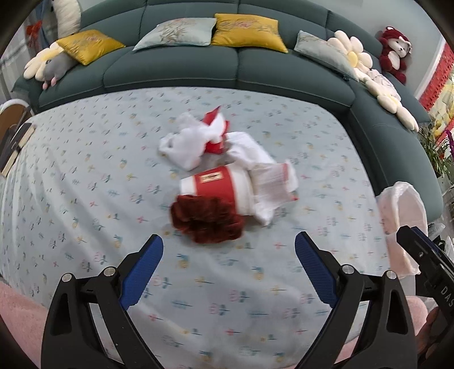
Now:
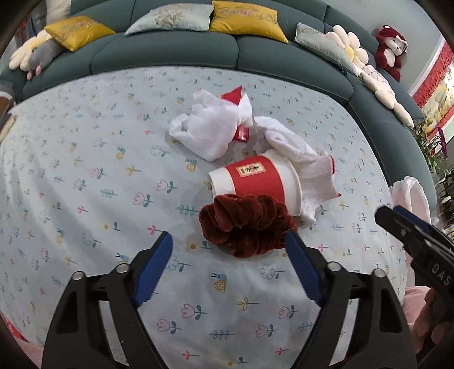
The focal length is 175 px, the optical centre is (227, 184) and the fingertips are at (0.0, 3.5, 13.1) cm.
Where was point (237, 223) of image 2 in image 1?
[191, 215]
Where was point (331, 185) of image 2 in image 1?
[285, 190]
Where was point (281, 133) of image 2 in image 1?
[241, 147]
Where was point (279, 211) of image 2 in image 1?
[224, 208]
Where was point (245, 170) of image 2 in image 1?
[206, 178]
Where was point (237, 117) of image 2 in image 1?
[204, 136]
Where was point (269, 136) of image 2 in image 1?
[228, 150]
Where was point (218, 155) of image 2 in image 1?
[193, 166]
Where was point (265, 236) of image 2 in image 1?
[216, 228]
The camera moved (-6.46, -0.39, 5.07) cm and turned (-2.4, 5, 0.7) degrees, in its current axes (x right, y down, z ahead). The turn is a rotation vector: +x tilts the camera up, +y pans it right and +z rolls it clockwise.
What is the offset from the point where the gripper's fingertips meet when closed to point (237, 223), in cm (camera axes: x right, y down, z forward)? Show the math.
In image 1: (191, 215)
Lens distortion: small
Corrected for the turn = (191, 215) rotated by (2.4, -5, -0.7) degrees = (175, 209)
Parallax in x = 175 - 237 = -62 px
Pixels from centre = 175 - 227 = -52 px
Depth = (focal length * move right - pixels from centre * move ahead) / parallax = (175 * (-6.46) - (-52) * 5.07) / (-62) = (-1130.5 - (-263.64)) / (-62) = -866.86 / (-62) = 14.0 cm
Right of the camera = (x - centre x) * depth / focal length = (237 - 227) * 14.0 / 175 = 0.8 cm
Down from the camera = (y - centre y) * depth / focal length = (223 - 184) * 14.0 / 175 = 3.1 cm
From the fingertips = (right, down, depth) - fingertips = (0.8, 3.1, 14.0) - (0.0, 3.5, 13.1) = (0.8, -0.4, 0.9) cm
Is that point where the fingertips would close? maybe
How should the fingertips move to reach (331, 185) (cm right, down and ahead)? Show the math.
In image 1: (285, 190)
Lens distortion: too large to triangulate
Estimated depth: about 17.8 cm
Right of the camera: about 12.1 cm
Down from the camera: about 0.1 cm
From the fingertips = (right, down, depth) - fingertips = (12.1, 0.1, 17.8) - (0.0, 3.5, 13.1) = (12.1, -3.4, 4.7) cm
Is that point where the fingertips would close? no
